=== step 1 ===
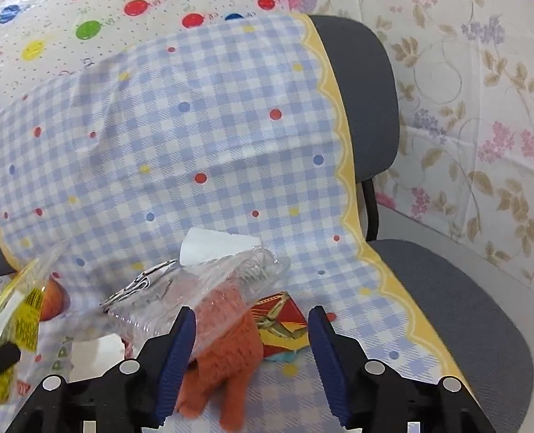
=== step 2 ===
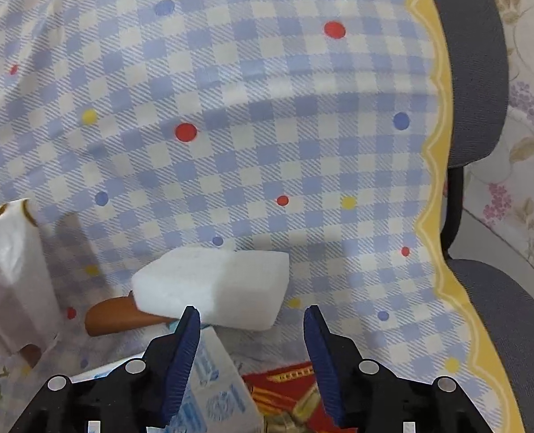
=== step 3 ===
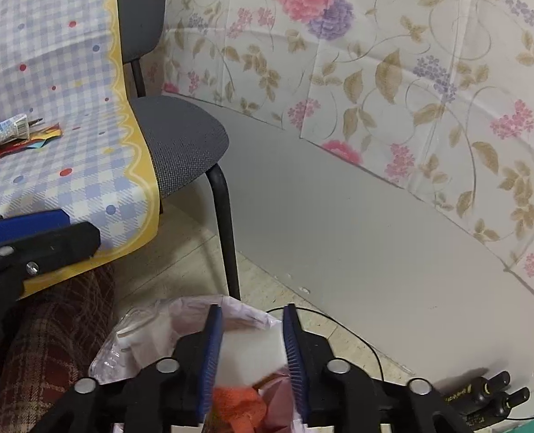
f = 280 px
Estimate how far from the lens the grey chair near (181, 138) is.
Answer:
30.5cm
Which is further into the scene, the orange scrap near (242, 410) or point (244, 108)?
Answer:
point (244, 108)
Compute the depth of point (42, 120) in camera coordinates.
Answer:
39.0cm
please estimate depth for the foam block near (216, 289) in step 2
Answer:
16.2cm
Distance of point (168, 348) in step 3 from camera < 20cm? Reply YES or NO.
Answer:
NO
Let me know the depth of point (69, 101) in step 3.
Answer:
41.5cm
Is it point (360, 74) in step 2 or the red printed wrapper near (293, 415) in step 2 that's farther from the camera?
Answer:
point (360, 74) in step 2
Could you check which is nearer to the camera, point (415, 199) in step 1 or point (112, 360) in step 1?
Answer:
point (112, 360) in step 1
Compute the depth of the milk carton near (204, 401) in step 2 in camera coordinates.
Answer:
10.7cm
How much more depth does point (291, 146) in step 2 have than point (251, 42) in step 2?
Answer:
3.7cm
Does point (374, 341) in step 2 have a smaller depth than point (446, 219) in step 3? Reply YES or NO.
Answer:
YES
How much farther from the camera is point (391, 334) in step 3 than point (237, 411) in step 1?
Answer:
37.2cm
